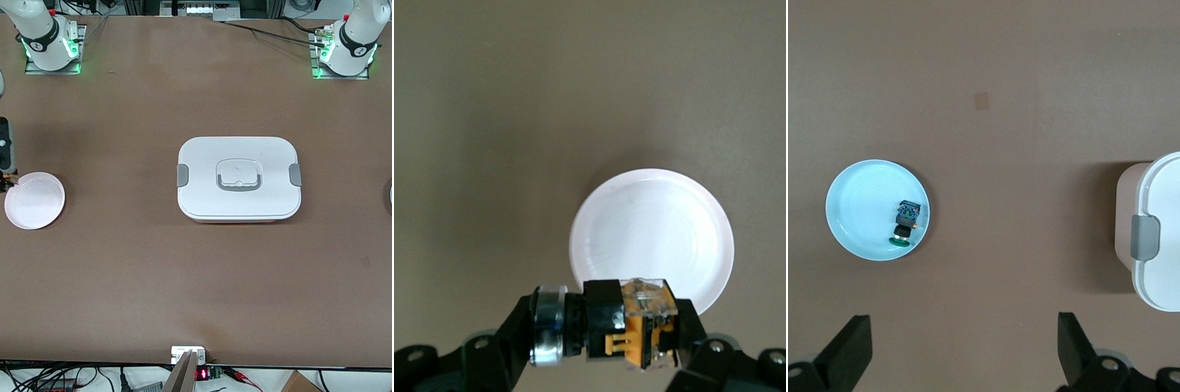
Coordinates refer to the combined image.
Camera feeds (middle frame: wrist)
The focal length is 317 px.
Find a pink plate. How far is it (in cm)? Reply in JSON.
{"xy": [651, 239], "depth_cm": 37.1}
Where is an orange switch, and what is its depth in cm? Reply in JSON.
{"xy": [636, 325], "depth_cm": 13.1}
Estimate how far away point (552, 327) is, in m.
0.131
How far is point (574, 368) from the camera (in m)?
0.399
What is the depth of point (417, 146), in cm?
39.5
